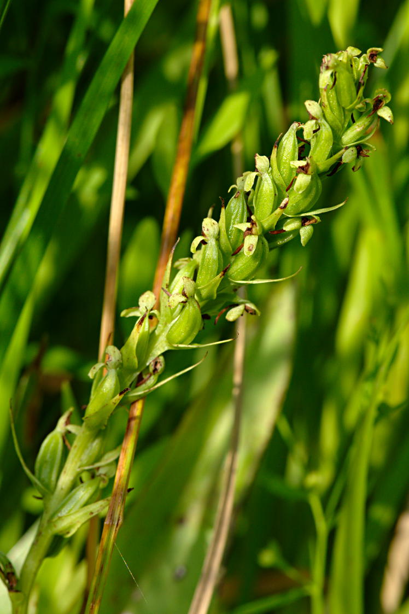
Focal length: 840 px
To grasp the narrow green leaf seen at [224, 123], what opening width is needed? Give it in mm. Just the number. 6
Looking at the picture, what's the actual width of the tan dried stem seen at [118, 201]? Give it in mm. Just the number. 2
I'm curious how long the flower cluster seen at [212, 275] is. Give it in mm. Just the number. 83
